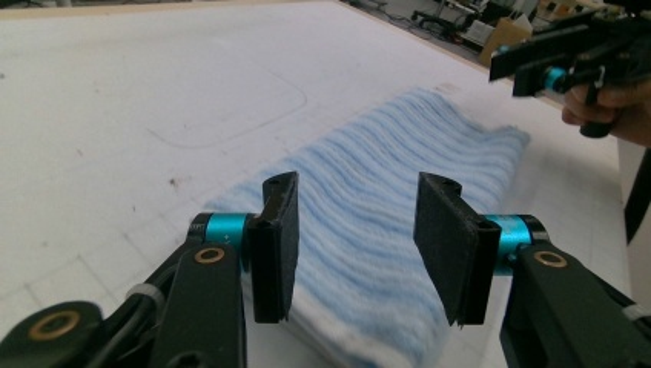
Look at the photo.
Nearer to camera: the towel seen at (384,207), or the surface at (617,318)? surface at (617,318)
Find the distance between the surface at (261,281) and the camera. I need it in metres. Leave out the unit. 0.08
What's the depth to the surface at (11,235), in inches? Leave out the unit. 6
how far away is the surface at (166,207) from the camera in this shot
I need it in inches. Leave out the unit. 7
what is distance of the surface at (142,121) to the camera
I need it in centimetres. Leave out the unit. 23
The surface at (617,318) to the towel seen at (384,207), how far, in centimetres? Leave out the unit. 15
